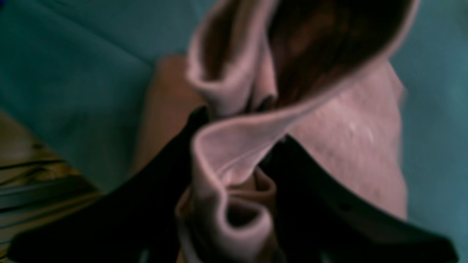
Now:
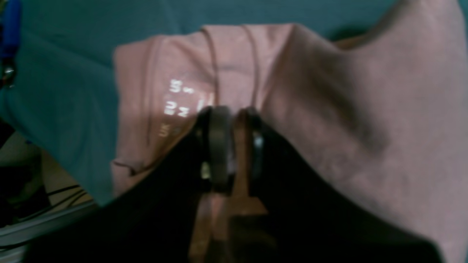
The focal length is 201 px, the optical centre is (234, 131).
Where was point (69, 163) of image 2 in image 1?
[52, 132]
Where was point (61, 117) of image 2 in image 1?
[52, 83]
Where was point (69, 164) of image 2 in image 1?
[51, 133]
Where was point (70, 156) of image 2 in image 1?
[55, 125]
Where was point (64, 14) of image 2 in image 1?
out of view
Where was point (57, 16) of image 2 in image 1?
out of view
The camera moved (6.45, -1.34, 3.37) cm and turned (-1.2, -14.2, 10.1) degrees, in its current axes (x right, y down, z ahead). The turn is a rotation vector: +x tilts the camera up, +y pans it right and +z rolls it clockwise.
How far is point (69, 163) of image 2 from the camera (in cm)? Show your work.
Match in image 1: (52, 132)
Lens distortion: small
With the camera's turn undone = (52, 132) rotated by (1.2, 14.2, -10.1) degrees = (129, 151)
Shift in x = 129 − 69 = 60 px
Pixels from centre = 129 − 234 = -105 px
Depth = (focal length × move right − pixels from centre × move ahead) / shift = (201 × 6.45 − (-105) × 3.37) / 60 = (1296.45 − (-353.85)) / 60 = 1650.3 / 60 = 27.5 cm
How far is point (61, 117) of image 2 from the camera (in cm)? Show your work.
Match in image 1: (52, 83)
Lens distortion: small
With the camera's turn undone = (52, 83) rotated by (1.2, 14.2, -10.1) degrees = (122, 110)
Shift in x = 122 − 61 = 61 px
Pixels from centre = 122 − 234 = -112 px
Depth = (focal length × move right − pixels from centre × move ahead) / shift = (201 × 6.45 − (-112) × 3.37) / 61 = (1296.45 − (-377.44)) / 61 = 1673.89 / 61 = 27.4 cm
